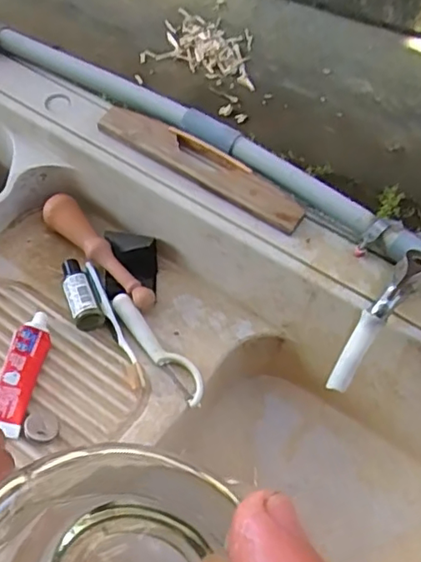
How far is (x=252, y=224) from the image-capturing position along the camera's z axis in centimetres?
63.7

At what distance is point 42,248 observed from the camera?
2.404 ft

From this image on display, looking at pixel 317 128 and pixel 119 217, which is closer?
pixel 119 217

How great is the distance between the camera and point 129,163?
67.8 cm

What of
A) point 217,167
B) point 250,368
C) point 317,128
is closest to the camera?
point 217,167

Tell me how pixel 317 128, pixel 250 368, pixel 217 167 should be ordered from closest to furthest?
pixel 217 167 < pixel 250 368 < pixel 317 128

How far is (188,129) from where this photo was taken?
0.682 meters

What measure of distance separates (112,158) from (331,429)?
427 mm

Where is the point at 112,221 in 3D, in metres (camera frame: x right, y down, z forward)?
(-0.125, -0.076, 0.744)

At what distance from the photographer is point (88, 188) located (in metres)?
0.723

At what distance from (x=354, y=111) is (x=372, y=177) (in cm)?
30.5

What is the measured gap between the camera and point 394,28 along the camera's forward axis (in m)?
2.232

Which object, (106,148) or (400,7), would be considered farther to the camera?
(400,7)

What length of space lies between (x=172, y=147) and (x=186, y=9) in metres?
1.762

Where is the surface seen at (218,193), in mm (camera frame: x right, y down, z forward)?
(8, -94, 646)

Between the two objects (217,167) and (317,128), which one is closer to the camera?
(217,167)

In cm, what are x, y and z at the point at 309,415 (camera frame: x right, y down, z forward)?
(12.6, 17.2, 74.7)

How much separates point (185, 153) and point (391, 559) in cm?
52.0

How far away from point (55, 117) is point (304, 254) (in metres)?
0.345

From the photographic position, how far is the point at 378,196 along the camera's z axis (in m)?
1.767

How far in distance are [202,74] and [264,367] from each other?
5.269ft

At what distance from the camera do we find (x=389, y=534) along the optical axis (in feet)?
2.239

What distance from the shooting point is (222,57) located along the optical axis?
2152 millimetres
